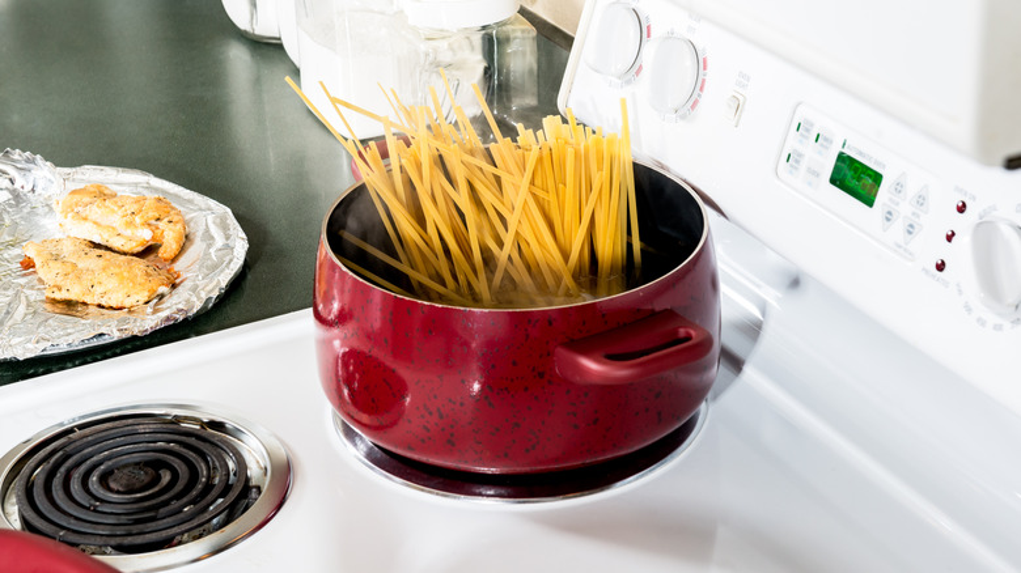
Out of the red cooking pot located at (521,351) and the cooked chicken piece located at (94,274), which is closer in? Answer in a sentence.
That would be the red cooking pot.

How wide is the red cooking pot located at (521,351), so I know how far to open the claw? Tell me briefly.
Somewhere near 23.4 cm.

